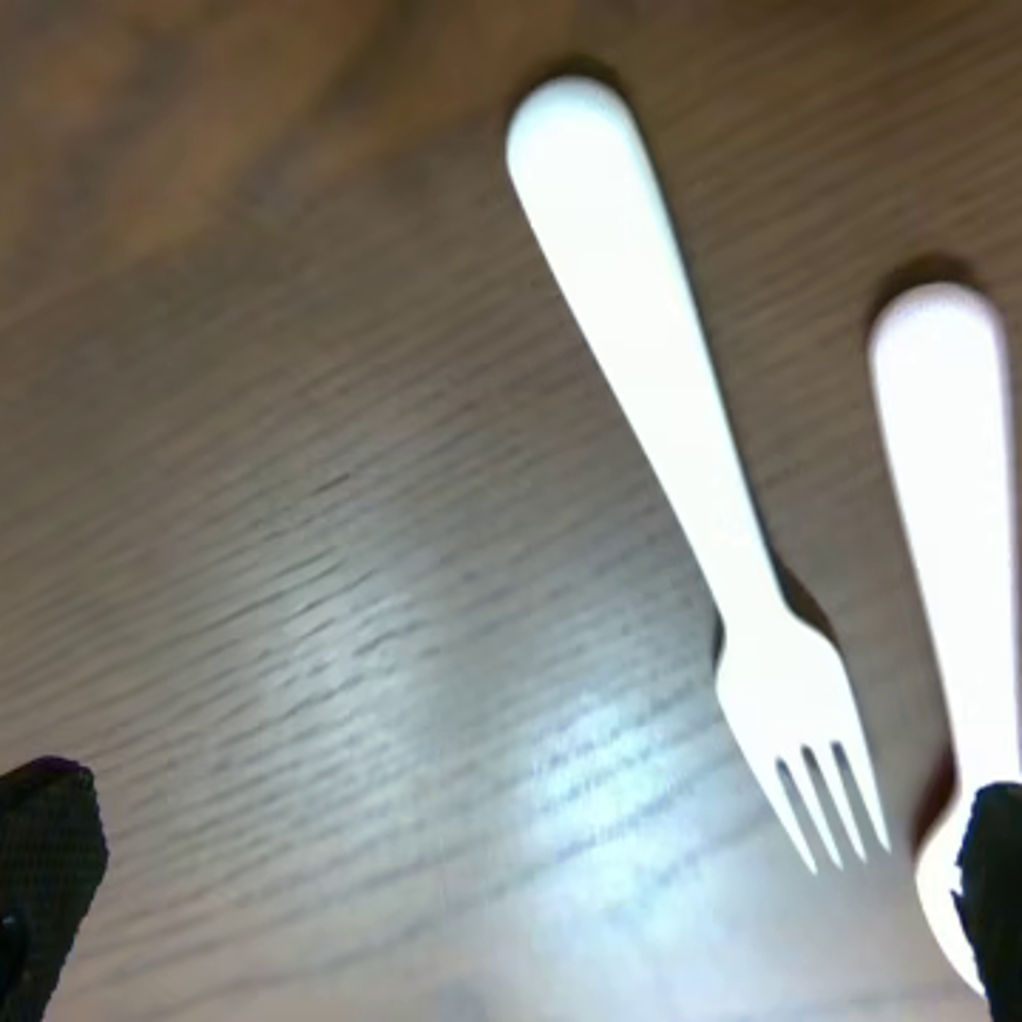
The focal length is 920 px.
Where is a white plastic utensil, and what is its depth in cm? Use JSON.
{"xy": [938, 336], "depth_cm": 16.5}
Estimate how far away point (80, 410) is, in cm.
18.0
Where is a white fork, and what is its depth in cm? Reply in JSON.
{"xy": [577, 160], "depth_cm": 15.6}
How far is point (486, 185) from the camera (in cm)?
16.2
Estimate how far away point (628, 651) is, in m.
0.193
